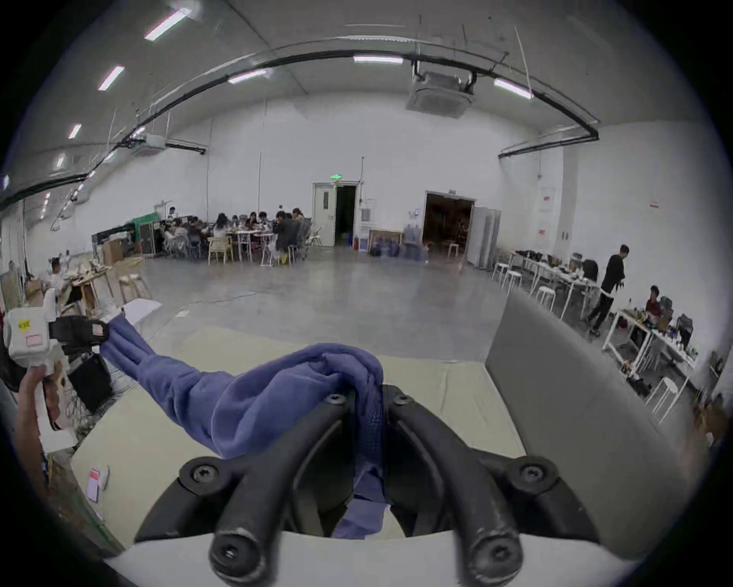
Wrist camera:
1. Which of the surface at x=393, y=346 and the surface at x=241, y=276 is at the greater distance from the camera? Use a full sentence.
In terms of distance to the camera, between the surface at x=393, y=346 and the surface at x=241, y=276 the larger belongs to the surface at x=241, y=276.
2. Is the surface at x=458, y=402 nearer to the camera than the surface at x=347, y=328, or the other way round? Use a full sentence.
Comparing the surface at x=347, y=328 and the surface at x=458, y=402, the smaller distance from the camera belongs to the surface at x=458, y=402.
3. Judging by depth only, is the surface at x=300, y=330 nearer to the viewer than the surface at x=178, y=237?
yes
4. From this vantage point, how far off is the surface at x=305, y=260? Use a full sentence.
Along the camera's viewing axis, the surface at x=305, y=260 is 5.19 meters out.
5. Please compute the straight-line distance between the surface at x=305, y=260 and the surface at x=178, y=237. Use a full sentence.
The actual distance between the surface at x=305, y=260 and the surface at x=178, y=237 is close to 3.83 meters.
